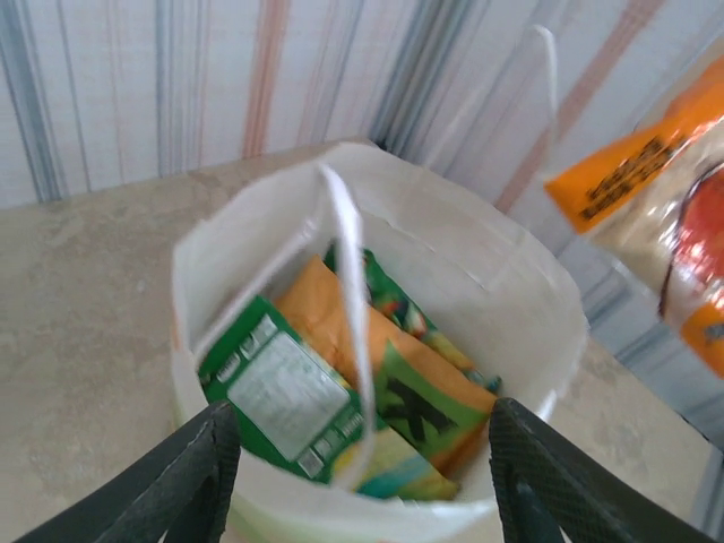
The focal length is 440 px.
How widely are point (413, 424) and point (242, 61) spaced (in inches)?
18.69

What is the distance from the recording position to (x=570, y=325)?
248 mm

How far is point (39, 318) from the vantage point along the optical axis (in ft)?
1.325

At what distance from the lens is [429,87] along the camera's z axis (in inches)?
29.82

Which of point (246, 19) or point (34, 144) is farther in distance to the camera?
point (246, 19)

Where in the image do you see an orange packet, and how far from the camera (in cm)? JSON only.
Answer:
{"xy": [322, 317], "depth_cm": 29.2}

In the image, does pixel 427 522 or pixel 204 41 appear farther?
pixel 204 41

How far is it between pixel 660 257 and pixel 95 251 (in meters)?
0.506

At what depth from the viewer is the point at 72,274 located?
1.457 ft

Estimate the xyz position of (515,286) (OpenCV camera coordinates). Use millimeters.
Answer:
(98, 11, 274)

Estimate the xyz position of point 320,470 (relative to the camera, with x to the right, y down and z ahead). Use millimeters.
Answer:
(-22, 120, 262)

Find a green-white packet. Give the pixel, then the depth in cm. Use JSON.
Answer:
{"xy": [277, 390], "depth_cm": 26.5}

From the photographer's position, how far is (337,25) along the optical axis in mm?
598

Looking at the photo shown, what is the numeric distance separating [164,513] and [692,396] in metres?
0.771

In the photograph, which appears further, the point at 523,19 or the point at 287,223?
the point at 523,19

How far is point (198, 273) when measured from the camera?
228 mm

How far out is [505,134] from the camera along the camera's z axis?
0.693 metres

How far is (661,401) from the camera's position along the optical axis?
1.931 ft

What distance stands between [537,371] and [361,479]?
0.413 ft
